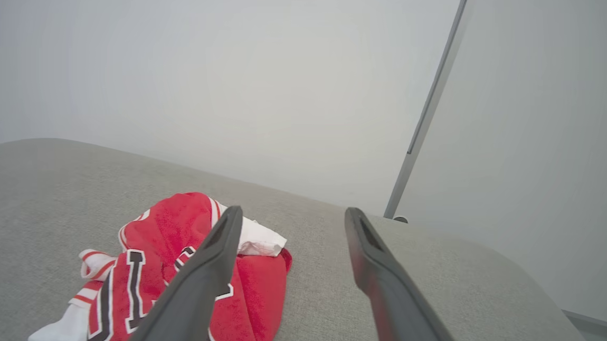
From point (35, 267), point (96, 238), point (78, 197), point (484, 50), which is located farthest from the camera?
point (484, 50)

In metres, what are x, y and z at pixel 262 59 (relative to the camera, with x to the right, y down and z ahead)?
(-0.104, -0.273, 0.654)

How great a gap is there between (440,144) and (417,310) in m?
0.718

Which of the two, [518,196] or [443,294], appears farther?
[518,196]

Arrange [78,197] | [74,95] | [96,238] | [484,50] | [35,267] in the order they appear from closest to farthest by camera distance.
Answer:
1. [35,267]
2. [96,238]
3. [78,197]
4. [484,50]
5. [74,95]

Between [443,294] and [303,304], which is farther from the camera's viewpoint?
[443,294]

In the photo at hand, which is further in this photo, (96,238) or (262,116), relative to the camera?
(262,116)

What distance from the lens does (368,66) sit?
62.3 cm

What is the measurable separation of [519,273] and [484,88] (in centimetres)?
42.4

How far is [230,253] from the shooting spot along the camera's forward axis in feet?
0.282

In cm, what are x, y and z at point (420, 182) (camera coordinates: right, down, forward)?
(32.3, 3.2, 73.6)

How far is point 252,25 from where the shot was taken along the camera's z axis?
0.632m

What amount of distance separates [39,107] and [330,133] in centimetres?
96.4

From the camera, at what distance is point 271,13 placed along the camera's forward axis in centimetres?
61.8

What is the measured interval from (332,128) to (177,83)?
1.437 feet

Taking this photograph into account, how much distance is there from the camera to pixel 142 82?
72.1 centimetres

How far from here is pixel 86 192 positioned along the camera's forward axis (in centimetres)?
36.3

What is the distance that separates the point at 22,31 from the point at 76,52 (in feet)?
0.674

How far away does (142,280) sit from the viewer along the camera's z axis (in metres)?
0.188

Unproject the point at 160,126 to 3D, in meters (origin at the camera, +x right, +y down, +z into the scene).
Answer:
(-0.426, -0.131, 0.756)

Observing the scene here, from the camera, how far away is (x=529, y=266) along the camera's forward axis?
29.81 inches

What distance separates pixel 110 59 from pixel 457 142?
3.182 ft

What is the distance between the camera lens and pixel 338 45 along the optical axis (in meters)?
0.618
